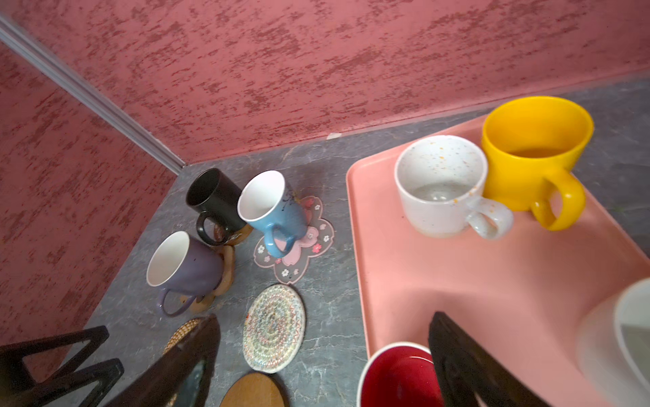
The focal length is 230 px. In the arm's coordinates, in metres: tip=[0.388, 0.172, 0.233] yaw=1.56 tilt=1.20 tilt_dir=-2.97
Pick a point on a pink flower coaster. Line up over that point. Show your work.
Pink flower coaster: pixel (289, 267)
Where the gripper would land: (402, 370)
Error right in the picture: about -0.148 m
Error up in the picture: about 0.135 m
Picture right, in the arm's axes = (cos(yaw), sin(yaw)) = (cos(1.56), sin(1.56)) = (0.011, 1.000)
Picture up, in the arm's axes = (-sin(yaw), cos(yaw)) = (-1.000, 0.011)
Move = error right * picture right + error up * picture up = -0.148 * (0.011, 1.000) + 0.135 * (-1.000, 0.011) = (-0.137, -0.147) m
New position = tip + move = (0.388, 0.172) + (-0.137, -0.147) = (0.251, 0.025) m
Length of the move = sqrt((-0.137)^2 + (-0.147)^2) = 0.201 m
Lined up already (within 0.02 m)? 0.201 >= 0.02, so no
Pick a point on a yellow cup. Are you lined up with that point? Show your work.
Yellow cup: pixel (538, 130)
Where the gripper would land: (402, 370)
Error right in the picture: about 0.204 m
Error up in the picture: about 0.191 m
Picture right, in the arm's axes = (cos(yaw), sin(yaw)) = (cos(1.56), sin(1.56)) = (0.011, 1.000)
Picture up, in the arm's axes = (-sin(yaw), cos(yaw)) = (-1.000, 0.011)
Move = error right * picture right + error up * picture up = 0.204 * (0.011, 1.000) + 0.191 * (-1.000, 0.011) = (-0.189, 0.206) m
New position = tip + move = (0.388, 0.172) + (-0.189, 0.206) = (0.199, 0.378) m
Length of the move = sqrt((-0.189)^2 + 0.206^2) = 0.280 m
Lined up (within 0.02 m)? 0.280 >= 0.02, so no
